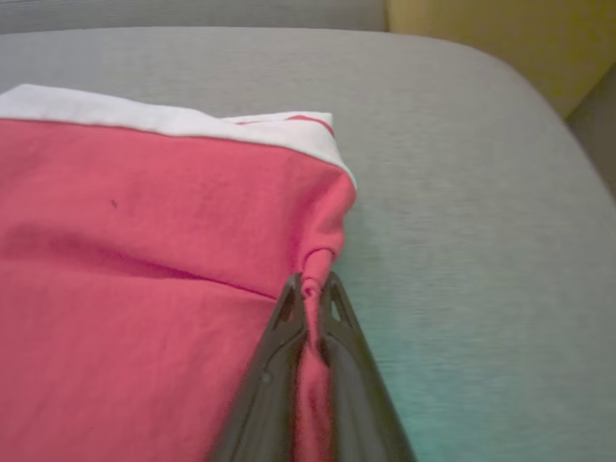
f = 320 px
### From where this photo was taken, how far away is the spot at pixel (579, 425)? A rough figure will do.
0.13 m

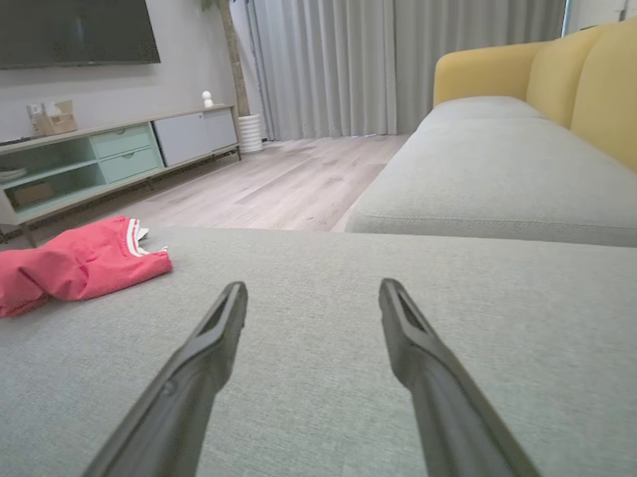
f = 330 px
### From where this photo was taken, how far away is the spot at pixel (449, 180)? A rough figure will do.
0.67 m

